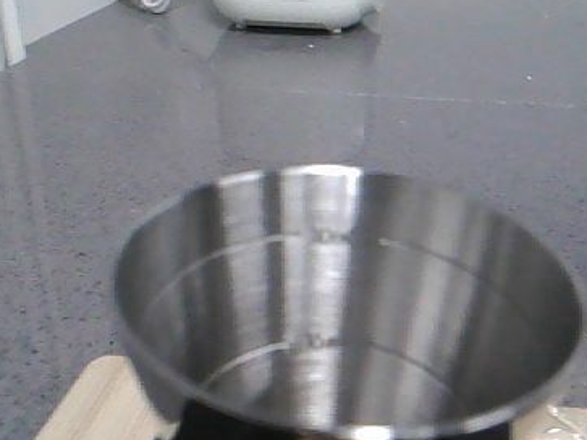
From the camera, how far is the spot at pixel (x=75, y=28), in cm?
91.1 cm
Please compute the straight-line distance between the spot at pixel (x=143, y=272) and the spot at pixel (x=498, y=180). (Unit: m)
0.488 m
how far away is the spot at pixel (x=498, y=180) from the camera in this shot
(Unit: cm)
55.6 cm
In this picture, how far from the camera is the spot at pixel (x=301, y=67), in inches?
31.4 in
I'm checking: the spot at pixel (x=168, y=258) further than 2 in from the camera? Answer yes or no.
yes
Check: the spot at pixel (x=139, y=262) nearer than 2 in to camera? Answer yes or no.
no
